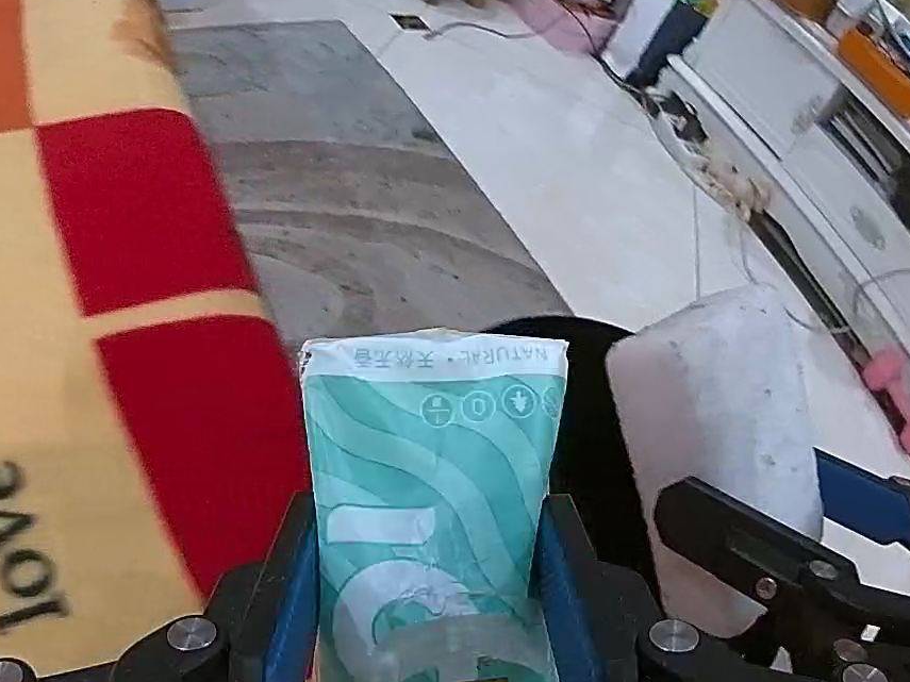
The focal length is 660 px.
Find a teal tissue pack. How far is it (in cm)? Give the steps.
Pixel: (430, 432)
Edge pixels: (320, 551), (535, 539)
Size in pixels = √((535 - 320)² + (551 - 539)²) = 215 px
Physical size ≈ 3.5 cm
Depth = focal length · physical size / size in pixels = 660 · 3.5 / 215 = 10.7 cm
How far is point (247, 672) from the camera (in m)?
0.072
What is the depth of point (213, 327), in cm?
22.9
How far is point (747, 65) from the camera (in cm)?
136.3
